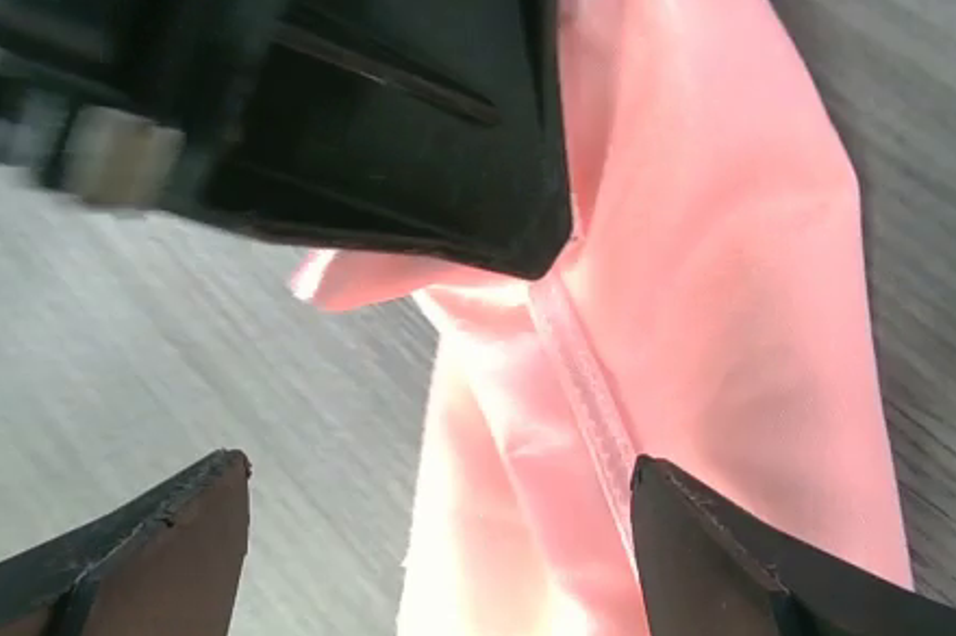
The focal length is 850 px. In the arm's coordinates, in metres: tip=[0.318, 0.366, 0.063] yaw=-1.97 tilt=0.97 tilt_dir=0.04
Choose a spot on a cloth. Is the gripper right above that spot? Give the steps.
Cloth: at (696, 333)
Where the gripper would land: (525, 456)
Gap right in the image ≈ 0.035 m
Gap up in the image ≈ 0.026 m
Image right, in the arm's axes = (cos(yaw), sin(yaw)) = (cos(-1.97), sin(-1.97)) = (-0.389, -0.921)
Image up, in the arm's axes = (-sin(yaw), cos(yaw)) = (0.921, -0.389)
Move = gap right × image right + gap up × image up = 0.035 × (-0.389, -0.921) + 0.026 × (0.921, -0.389) = (0.010, -0.042) m
Goal = tip + move = (0.318, 0.366) + (0.010, -0.042) = (0.328, 0.324) m
Length of the move = √(0.010² + (-0.042)²) = 0.043 m
Lined up (within 0.02 m)? 0.043 ≥ 0.02, so no
